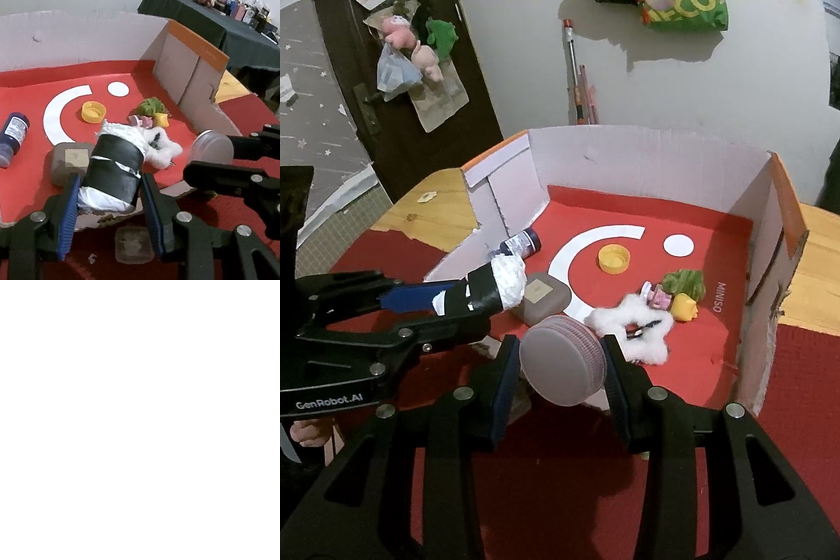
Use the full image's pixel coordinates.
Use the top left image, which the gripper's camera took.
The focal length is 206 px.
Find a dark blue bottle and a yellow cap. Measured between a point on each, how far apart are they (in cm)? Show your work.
Dark blue bottle: pixel (12, 139), depth ≈ 18.5 cm
Yellow cap: pixel (92, 112), depth ≈ 25.5 cm
Difference across the image ≈ 8.0 cm
Depth difference = 25.5 - 18.5 = 7.0 cm
Straight-line distance = √(difference across the image² + depth difference²) = √(8.0² + 7.0²) = 10.6 cm
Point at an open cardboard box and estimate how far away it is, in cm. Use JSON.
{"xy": [77, 38], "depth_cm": 26.1}
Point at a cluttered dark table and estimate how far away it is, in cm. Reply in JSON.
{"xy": [211, 22], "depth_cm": 76.7}
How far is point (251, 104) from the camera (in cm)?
37.4
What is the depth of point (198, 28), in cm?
84.3
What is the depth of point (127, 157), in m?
0.118
